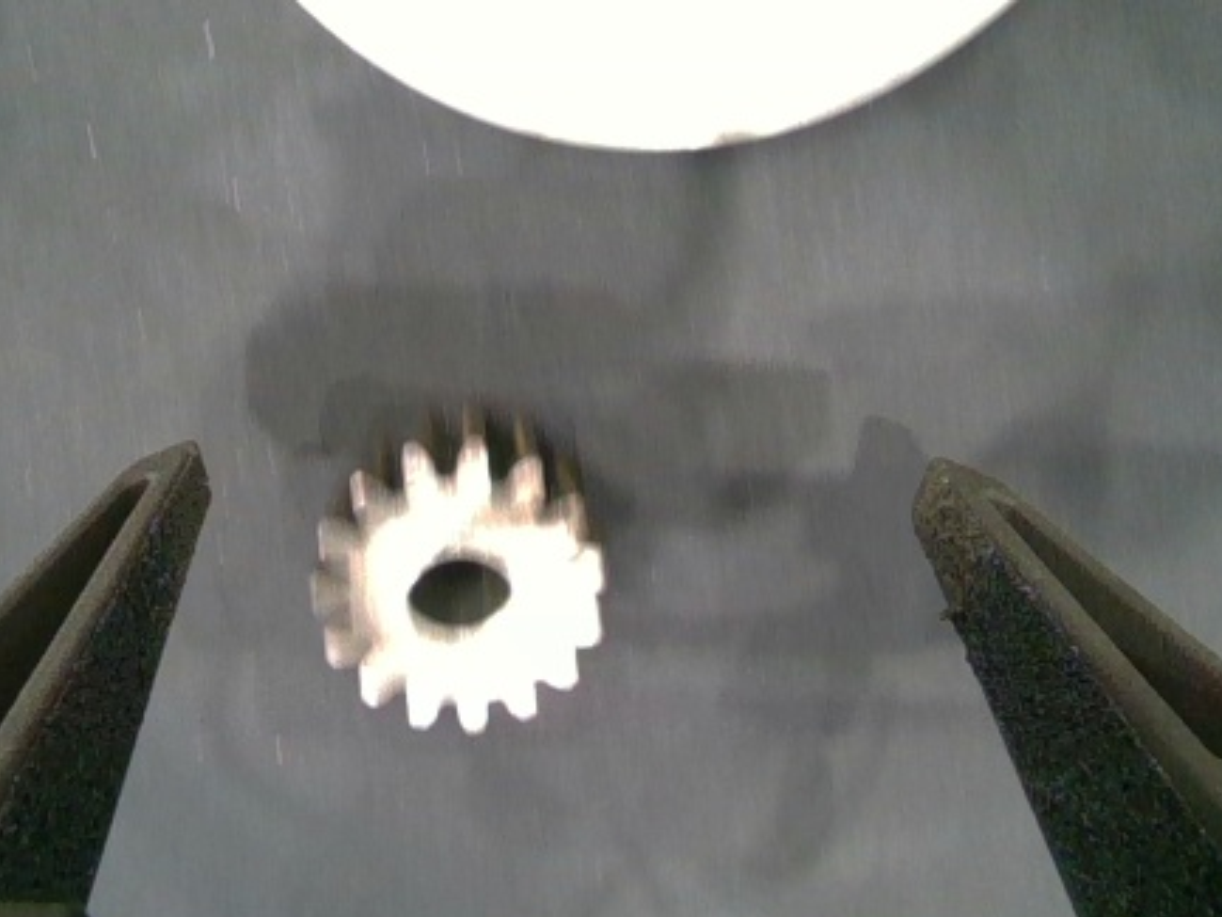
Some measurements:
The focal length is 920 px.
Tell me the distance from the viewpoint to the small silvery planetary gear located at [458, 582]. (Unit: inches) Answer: 5.4
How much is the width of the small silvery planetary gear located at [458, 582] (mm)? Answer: 39
